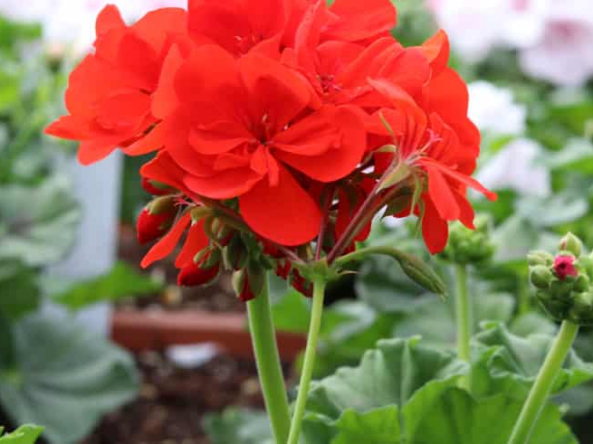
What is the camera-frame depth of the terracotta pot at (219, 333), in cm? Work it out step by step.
Opposite edges: (110, 327), (304, 340)
Physical size across the line of sight ≈ 29.0 cm
Size in pixels = √((304 - 110)² + (340 - 327)²) = 194 px
Focal length ≈ 1140 px
Depth = focal length · physical size / size in pixels = 1140 · 29.0 / 194 = 170.4 cm
